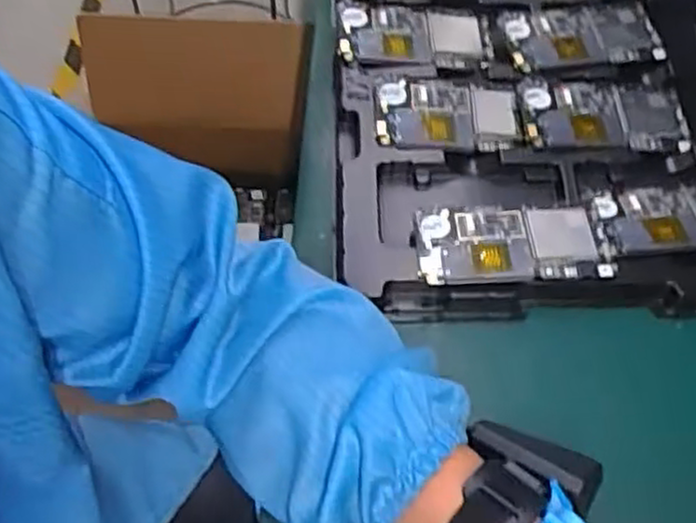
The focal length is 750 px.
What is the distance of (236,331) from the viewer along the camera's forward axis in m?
0.405

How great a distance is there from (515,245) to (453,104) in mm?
132

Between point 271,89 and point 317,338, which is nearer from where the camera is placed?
point 317,338

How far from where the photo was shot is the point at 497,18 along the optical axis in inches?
23.74

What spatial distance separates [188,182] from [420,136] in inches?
8.15

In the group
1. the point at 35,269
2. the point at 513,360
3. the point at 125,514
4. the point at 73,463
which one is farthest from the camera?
the point at 125,514

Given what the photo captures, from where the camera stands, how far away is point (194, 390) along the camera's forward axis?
396 millimetres

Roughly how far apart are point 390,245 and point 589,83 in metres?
0.213

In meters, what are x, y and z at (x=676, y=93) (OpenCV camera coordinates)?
(0.254, -0.129, 0.575)

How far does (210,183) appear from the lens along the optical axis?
0.402 m

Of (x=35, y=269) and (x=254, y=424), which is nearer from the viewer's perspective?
(x=35, y=269)

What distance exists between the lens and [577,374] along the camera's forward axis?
0.469 metres

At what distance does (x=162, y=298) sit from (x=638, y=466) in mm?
293

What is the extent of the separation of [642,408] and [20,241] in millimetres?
363

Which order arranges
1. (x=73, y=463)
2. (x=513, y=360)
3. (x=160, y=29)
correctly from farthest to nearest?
(x=160, y=29), (x=513, y=360), (x=73, y=463)

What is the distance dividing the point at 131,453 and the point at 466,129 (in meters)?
0.359

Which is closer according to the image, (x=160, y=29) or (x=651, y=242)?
(x=651, y=242)

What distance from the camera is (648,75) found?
0.583 m

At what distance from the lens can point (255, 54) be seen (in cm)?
116.2

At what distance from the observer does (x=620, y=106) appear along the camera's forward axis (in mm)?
564

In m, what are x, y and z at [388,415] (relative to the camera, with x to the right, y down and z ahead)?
(0.020, 0.077, 0.372)

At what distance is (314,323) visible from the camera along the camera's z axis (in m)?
0.409

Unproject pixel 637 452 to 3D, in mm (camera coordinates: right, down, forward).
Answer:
(173, 114, 447)
